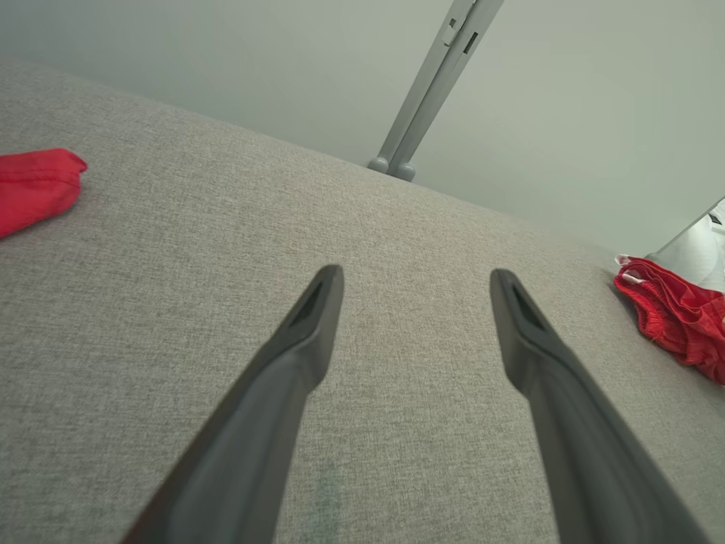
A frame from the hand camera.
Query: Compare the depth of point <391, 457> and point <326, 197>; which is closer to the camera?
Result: point <391, 457>
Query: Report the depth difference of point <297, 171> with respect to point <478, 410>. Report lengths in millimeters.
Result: approx. 91 mm
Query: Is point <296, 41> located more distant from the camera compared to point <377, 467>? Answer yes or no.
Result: yes
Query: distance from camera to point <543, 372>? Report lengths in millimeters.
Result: approx. 75 mm
